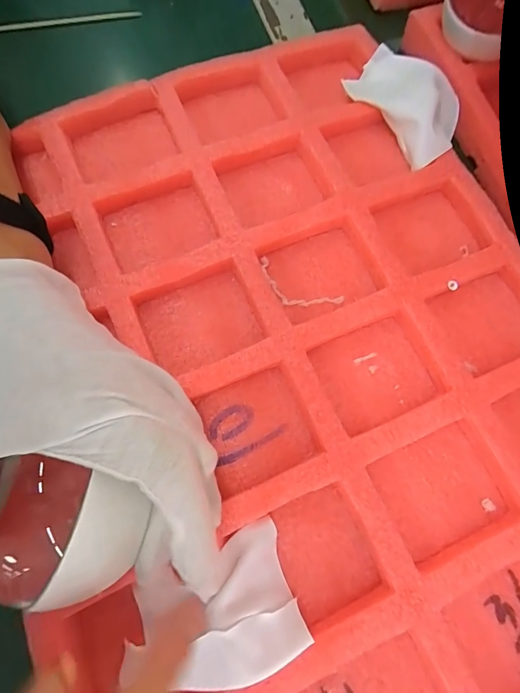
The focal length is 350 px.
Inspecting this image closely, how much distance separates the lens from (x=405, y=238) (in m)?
0.24

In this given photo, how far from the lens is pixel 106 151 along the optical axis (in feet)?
0.79

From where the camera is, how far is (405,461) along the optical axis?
7.66 inches

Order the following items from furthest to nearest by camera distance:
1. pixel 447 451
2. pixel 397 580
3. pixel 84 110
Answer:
1. pixel 84 110
2. pixel 447 451
3. pixel 397 580

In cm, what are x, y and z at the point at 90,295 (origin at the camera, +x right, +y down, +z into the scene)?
(-9.7, -2.9, 20.3)

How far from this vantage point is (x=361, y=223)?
222 millimetres

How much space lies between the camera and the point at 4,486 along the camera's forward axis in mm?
130

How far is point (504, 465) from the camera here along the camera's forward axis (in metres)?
0.19

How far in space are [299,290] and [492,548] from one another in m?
0.17

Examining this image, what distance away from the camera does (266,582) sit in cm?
16.9

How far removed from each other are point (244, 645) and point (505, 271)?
0.25 meters

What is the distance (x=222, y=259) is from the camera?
0.697ft

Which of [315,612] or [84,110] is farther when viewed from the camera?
[84,110]

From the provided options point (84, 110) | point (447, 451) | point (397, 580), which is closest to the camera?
point (397, 580)

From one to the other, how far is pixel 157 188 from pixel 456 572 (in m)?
0.27

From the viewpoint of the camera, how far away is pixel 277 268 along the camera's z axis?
22.8cm

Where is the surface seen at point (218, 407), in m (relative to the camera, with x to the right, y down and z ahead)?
(-0.024, 0.035, 0.202)

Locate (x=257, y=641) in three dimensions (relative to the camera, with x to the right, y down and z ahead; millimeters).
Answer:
(-1, 131, 157)

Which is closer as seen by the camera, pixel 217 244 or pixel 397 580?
pixel 397 580

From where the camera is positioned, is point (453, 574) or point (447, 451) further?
point (447, 451)

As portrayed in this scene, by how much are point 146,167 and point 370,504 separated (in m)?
0.24

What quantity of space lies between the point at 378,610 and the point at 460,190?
9.95 inches
